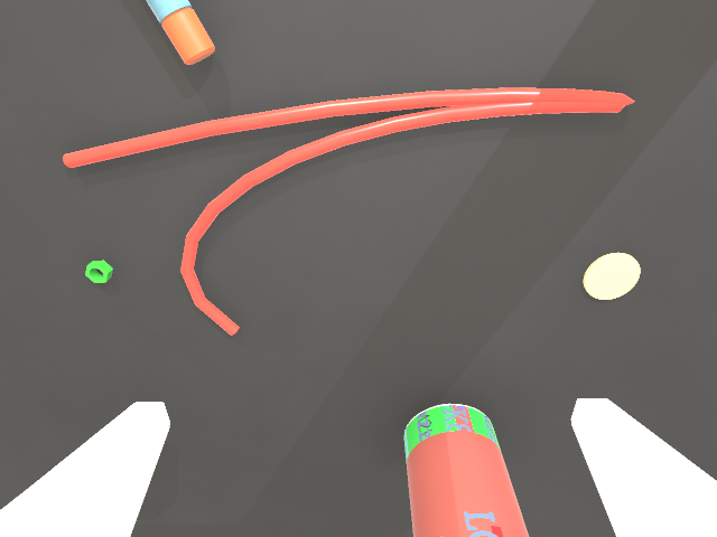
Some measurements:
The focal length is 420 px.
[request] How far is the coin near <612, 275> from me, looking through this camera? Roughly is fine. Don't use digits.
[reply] twenty centimetres
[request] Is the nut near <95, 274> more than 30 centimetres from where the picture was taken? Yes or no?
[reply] no
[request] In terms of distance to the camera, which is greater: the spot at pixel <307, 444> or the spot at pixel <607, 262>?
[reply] the spot at pixel <307, 444>
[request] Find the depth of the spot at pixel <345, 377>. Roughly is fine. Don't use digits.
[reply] twenty-three centimetres
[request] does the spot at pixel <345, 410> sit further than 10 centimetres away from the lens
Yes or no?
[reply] yes
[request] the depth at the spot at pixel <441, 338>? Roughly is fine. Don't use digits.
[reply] twenty-two centimetres
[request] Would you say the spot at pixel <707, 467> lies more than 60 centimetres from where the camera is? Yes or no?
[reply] no
